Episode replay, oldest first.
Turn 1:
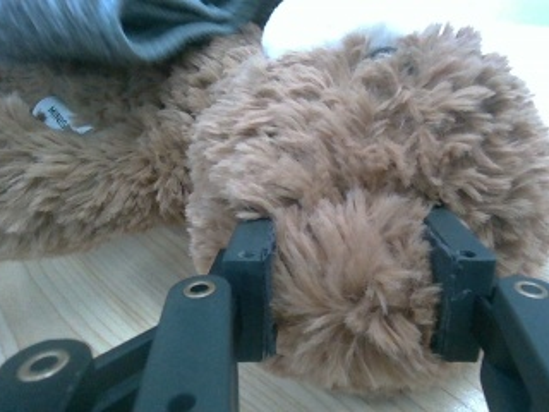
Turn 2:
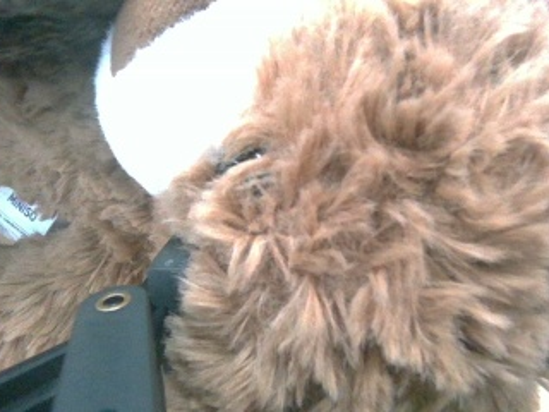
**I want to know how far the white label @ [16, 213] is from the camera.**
15.3 cm

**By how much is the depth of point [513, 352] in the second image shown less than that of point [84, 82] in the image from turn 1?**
11.6 cm

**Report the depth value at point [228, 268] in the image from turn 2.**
6.7 cm

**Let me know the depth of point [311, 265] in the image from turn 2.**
6.4 cm

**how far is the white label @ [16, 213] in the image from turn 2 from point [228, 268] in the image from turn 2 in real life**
12.5 cm

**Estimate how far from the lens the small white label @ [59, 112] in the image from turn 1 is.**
17.1 cm

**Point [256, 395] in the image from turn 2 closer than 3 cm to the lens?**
no

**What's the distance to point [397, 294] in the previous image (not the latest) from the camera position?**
7.6 cm

